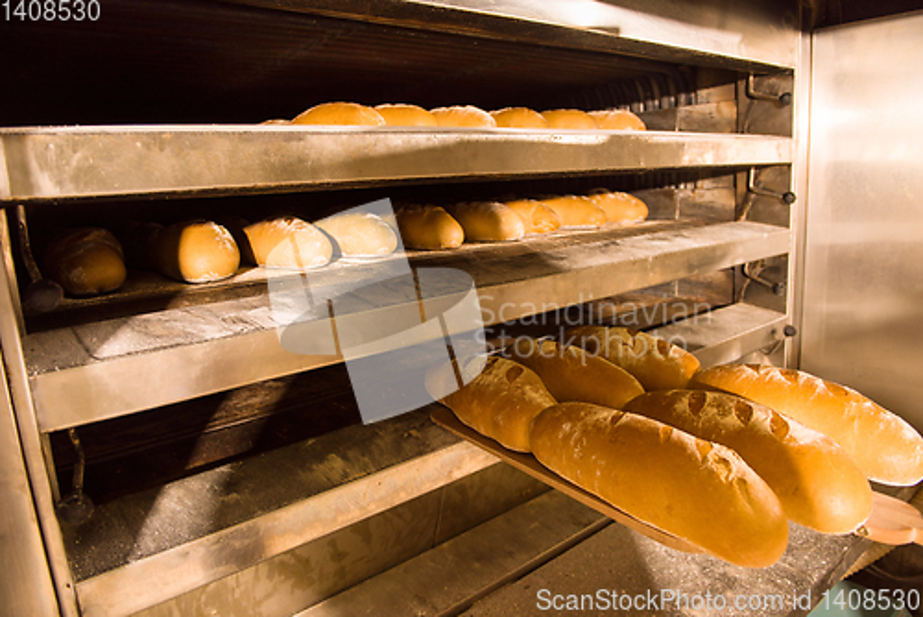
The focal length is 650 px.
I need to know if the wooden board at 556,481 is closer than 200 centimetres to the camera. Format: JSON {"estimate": true}
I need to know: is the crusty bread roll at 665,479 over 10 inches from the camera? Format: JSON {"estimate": true}
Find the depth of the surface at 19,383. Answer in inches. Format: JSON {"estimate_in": 24.0}
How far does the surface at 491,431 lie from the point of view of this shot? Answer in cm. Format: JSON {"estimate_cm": 86.4}
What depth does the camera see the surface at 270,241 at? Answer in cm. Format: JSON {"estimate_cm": 98.2}
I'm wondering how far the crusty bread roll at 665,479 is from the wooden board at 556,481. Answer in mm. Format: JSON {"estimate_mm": 141}
